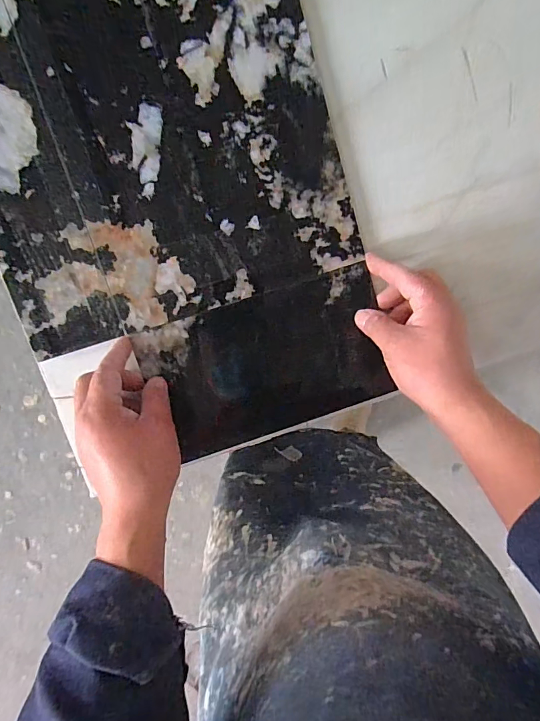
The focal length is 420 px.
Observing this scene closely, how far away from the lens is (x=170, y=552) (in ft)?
4.069

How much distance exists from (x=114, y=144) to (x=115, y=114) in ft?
0.078

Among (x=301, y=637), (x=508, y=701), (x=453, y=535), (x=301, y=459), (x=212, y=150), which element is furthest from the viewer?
(x=301, y=459)

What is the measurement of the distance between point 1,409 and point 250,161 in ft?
3.622

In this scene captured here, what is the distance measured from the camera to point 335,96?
0.375 m

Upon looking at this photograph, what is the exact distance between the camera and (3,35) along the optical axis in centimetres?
32.9

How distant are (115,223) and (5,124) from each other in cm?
11.0

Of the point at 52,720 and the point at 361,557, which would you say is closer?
the point at 52,720

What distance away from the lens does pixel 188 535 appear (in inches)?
49.33

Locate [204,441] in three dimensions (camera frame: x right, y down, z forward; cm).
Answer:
(-6.2, 7.6, 39.7)

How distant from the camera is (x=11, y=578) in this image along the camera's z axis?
3.985 feet

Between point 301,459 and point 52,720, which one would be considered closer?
point 52,720

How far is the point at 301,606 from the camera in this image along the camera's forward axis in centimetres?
35.7

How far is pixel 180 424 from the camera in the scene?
1.291ft

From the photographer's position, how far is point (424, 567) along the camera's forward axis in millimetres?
468

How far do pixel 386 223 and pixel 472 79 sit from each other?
155mm

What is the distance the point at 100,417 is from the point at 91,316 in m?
0.104

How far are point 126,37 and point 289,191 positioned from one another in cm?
17.8

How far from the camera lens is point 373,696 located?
0.223m

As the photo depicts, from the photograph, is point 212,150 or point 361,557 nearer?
point 212,150

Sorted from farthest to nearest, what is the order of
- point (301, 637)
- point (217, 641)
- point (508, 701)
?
point (217, 641) > point (301, 637) > point (508, 701)

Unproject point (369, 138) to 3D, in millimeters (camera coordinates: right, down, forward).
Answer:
(92, -205, 387)

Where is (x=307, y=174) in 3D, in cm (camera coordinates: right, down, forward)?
(3.4, -16.6, 37.4)
